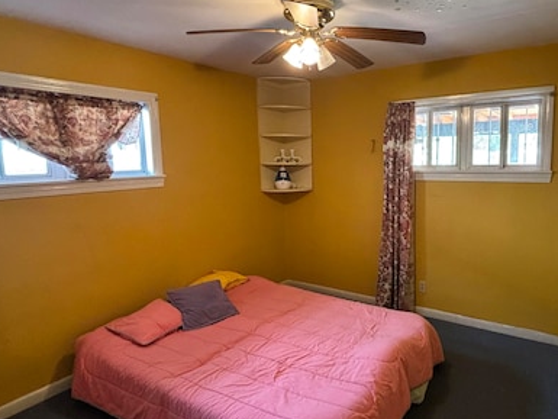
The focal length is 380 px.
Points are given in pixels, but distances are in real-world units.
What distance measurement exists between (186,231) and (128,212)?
562 mm

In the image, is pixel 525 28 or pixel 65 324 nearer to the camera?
pixel 525 28

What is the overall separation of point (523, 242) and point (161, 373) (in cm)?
286

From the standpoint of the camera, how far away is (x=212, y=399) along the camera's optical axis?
2.00 meters

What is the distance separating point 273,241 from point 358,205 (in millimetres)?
1135

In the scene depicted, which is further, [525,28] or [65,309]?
[65,309]

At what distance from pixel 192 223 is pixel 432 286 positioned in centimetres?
237

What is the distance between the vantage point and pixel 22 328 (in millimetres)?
2806

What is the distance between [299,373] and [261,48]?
2.39m

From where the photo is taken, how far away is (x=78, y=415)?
8.82ft

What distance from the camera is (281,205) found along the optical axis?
4.65 metres

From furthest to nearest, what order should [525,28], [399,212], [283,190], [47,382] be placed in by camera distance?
[283,190]
[399,212]
[47,382]
[525,28]

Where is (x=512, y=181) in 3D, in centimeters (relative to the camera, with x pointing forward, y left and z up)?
(297, -198, 24)

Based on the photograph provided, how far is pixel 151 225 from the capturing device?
11.2 feet

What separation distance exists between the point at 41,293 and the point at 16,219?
518 millimetres

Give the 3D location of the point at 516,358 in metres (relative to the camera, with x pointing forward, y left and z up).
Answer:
(2.76, -1.86, -1.17)

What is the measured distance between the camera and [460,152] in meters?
3.28

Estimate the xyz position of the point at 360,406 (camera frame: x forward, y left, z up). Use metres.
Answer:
(1.82, -0.40, -0.95)

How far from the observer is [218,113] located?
3850mm

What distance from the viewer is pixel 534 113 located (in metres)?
2.85

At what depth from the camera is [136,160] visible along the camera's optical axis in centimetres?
345

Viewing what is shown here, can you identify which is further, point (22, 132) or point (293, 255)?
point (293, 255)

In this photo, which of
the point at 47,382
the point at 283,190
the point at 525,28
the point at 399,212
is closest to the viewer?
the point at 525,28
